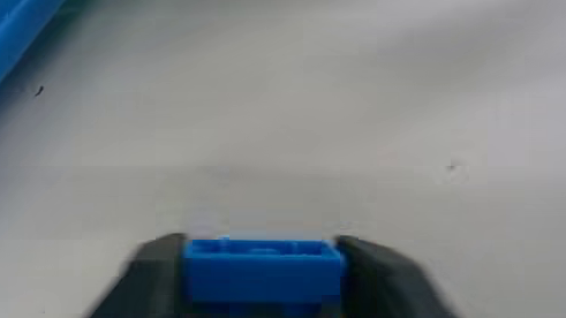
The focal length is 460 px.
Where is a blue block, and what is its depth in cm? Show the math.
Pixel: (292, 273)
Opposite edges: (263, 303), (264, 241)
Size in pixels = sqrt((264 - 263)^2 + (303 - 241)^2) = 62 px
Physical size ≈ 1.3 cm
Depth = focal length * physical size / size in pixels = 460 * 1.3 / 62 = 9.6 cm
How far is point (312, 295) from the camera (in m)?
0.096
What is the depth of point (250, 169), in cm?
12.0
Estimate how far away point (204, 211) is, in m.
0.114
